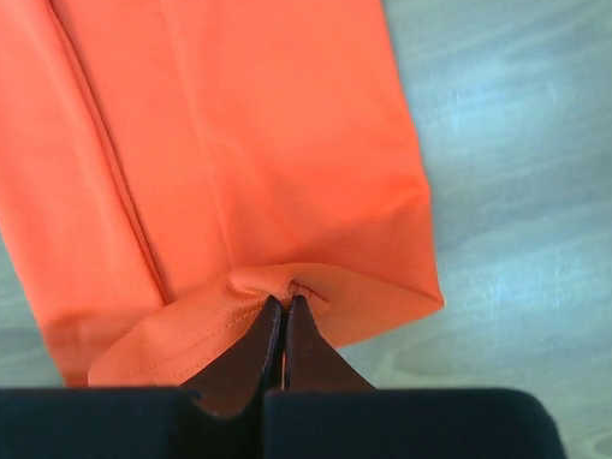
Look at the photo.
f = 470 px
How far off is the spot at pixel (336, 197) from whoever took this picture? Answer: Approx. 0.247 m.
i need the depth for the spot at pixel (156, 39) Answer: Approx. 0.251 m.
Is the spot at pixel (474, 180) further back in the scene than the spot at pixel (27, 178)? Answer yes or no. Answer: No.
